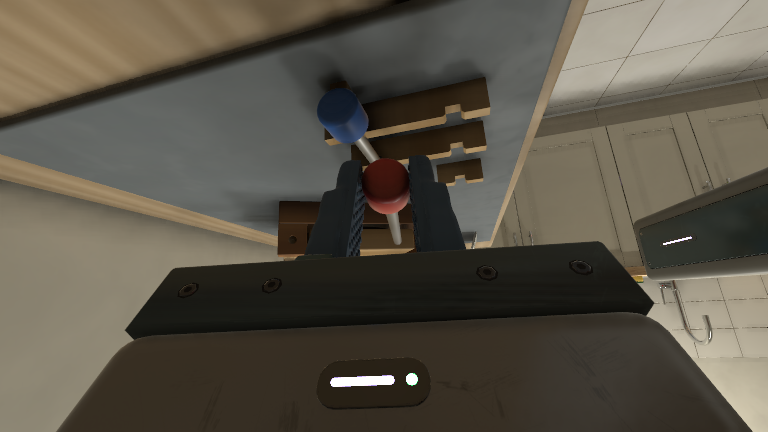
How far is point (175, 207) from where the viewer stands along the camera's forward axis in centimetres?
39.0

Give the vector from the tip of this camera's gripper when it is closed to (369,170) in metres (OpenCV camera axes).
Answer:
(-0.008, 0.000, -0.013)

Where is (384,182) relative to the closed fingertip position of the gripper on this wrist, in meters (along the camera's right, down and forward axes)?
(-0.001, 0.006, -0.015)

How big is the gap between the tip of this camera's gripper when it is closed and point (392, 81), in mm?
56

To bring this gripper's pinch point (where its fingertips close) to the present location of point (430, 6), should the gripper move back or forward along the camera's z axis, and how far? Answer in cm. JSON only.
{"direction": "back", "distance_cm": 3.0}

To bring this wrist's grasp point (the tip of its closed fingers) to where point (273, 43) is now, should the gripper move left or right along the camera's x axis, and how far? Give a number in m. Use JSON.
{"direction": "left", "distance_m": 0.055}

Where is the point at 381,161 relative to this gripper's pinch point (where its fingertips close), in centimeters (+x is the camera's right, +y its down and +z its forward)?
(-0.2, -0.5, -1.2)

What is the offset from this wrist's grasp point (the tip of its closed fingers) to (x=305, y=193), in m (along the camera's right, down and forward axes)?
(-0.089, -0.003, 0.182)

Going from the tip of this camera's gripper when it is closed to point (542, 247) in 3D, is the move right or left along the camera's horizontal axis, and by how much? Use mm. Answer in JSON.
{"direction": "right", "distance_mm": 38}

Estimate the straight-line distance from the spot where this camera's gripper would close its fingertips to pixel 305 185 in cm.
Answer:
17.9

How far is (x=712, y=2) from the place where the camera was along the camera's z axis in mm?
1097

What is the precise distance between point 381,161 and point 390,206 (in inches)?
0.88

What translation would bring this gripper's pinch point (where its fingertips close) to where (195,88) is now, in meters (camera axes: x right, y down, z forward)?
(-0.106, -0.049, 0.009)

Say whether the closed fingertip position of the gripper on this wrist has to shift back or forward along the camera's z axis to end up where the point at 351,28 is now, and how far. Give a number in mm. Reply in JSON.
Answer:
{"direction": "back", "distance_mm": 22}

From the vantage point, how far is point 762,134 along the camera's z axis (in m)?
1.412

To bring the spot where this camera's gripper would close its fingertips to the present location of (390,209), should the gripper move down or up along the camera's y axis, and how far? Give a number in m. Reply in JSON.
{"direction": "down", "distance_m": 0.018}

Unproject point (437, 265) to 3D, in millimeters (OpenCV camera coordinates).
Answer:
(13, 12, 74)

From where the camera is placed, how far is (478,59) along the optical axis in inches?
6.40

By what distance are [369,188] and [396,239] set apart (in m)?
0.136
